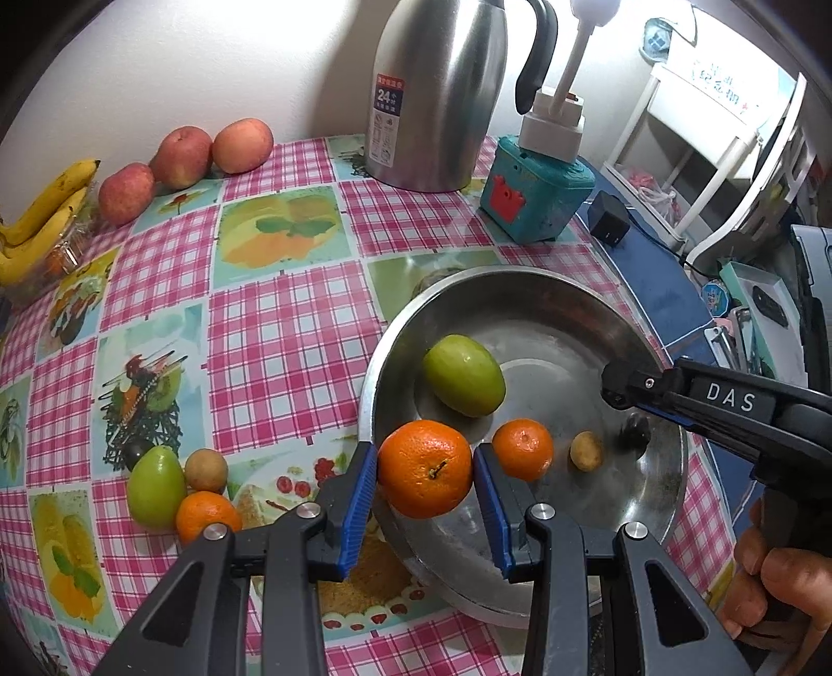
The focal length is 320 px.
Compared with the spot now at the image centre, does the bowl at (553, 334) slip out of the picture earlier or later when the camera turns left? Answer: earlier
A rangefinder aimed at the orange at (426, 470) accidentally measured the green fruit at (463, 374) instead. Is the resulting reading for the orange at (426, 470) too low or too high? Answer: too high
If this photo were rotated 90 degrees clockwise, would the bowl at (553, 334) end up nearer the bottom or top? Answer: bottom
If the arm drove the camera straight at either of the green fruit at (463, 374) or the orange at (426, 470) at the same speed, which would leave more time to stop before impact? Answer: the green fruit
